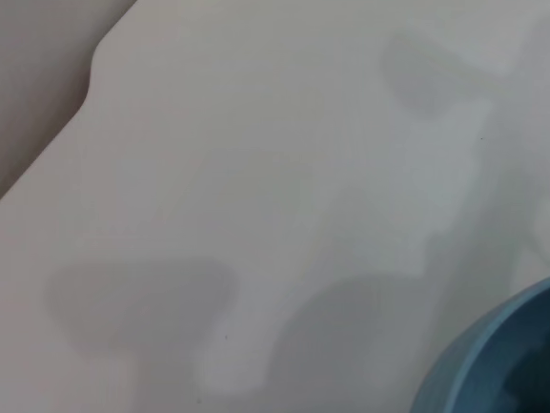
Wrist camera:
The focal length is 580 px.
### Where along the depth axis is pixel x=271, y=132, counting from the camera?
40.2 centimeters.

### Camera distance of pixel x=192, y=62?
43.0 centimeters.

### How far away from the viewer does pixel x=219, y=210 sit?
37.6 centimeters.

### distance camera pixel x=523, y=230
36.8 centimeters.

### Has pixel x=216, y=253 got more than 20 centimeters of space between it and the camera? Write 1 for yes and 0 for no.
1

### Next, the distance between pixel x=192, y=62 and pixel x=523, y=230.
25.6 centimeters.

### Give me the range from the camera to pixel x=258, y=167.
39.0 centimeters.

